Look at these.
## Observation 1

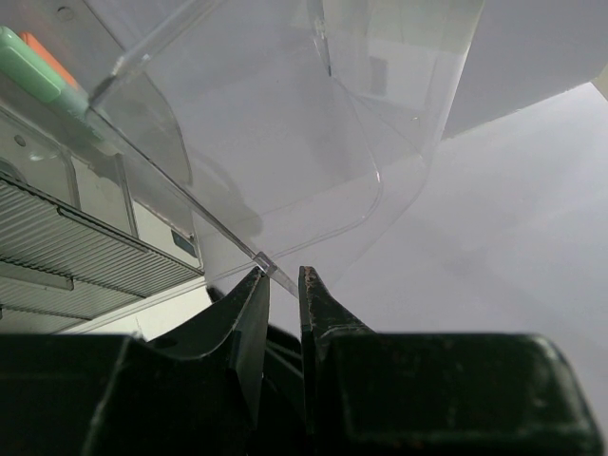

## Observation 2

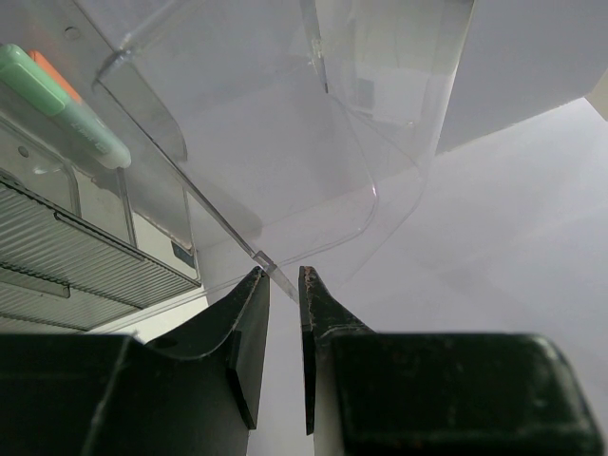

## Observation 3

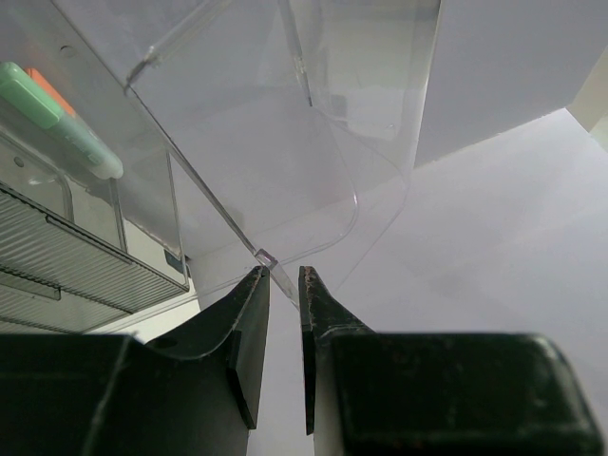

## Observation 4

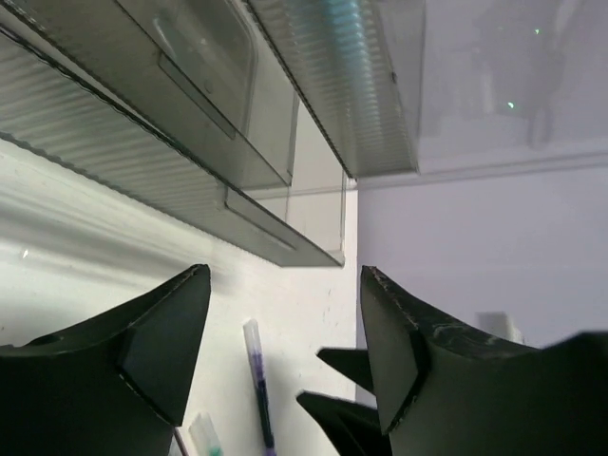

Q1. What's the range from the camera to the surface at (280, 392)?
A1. 39.6 centimeters

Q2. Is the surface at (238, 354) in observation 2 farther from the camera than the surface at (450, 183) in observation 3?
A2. nope

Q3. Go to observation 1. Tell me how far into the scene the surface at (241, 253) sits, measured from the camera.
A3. 83.6 centimeters

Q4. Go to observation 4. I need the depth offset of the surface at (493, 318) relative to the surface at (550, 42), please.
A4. -18.8 centimeters

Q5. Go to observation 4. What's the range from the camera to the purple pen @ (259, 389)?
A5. 35.1 centimeters

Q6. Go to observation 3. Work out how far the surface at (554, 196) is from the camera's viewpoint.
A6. 76.8 centimeters

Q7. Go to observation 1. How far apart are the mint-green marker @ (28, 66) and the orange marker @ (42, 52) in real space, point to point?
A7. 2.1 centimeters

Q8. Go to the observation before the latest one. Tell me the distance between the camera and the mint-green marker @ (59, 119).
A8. 28.9 centimeters

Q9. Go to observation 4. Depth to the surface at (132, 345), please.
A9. 8.2 centimeters

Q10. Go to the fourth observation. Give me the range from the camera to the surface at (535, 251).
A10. 66.1 centimeters

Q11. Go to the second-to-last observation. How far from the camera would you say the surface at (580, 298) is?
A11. 68.4 centimeters

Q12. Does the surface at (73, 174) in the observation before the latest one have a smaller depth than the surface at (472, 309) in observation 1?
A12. yep

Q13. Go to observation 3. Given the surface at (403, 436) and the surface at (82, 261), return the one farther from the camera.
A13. the surface at (82, 261)

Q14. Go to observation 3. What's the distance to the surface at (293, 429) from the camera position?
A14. 70.4 centimeters

